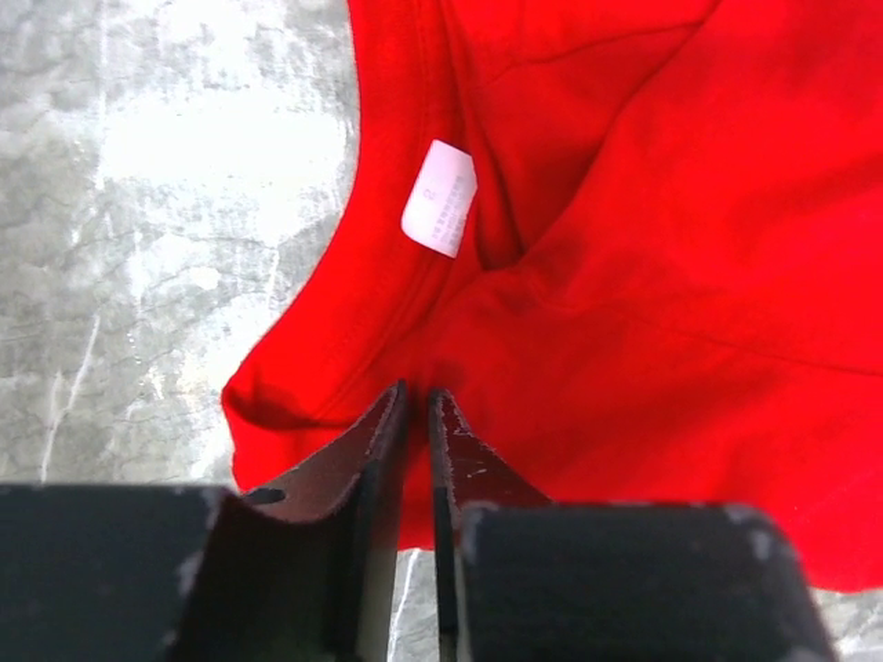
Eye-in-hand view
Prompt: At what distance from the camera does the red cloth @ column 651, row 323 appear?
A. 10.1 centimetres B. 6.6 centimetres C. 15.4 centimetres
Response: C

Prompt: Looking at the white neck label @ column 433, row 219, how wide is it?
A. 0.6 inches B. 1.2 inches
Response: A

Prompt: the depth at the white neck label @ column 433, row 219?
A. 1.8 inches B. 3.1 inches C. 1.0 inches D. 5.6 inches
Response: D

